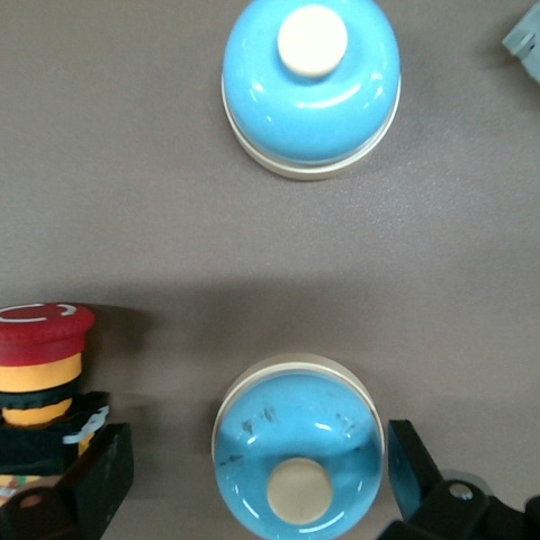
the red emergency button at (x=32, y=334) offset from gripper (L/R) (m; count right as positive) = -0.070
